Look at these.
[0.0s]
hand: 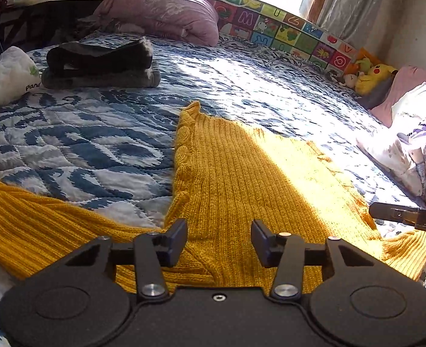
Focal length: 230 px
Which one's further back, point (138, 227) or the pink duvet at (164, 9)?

The pink duvet at (164, 9), by depth.

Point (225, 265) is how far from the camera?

It's about 16.5 cm away.

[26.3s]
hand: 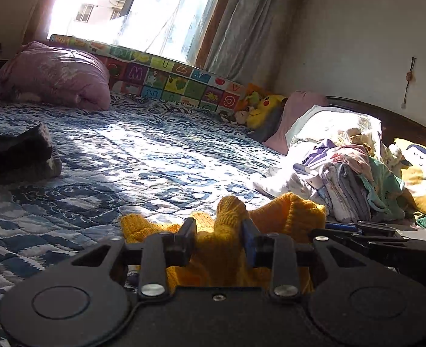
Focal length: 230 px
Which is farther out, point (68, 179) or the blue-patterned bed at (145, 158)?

the blue-patterned bed at (145, 158)

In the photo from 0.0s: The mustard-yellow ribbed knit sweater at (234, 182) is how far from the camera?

Looks like 24.5 cm.

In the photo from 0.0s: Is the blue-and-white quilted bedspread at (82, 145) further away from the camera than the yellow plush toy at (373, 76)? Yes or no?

No

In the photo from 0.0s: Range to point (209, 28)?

That's 103.5 cm.

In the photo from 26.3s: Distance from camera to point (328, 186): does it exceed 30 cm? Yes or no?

Yes

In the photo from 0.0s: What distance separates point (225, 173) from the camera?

The depth is 25.2 cm.

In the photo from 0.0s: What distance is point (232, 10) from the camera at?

It's about 132.9 cm away.

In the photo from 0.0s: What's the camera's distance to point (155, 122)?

Close to 32.1 cm.

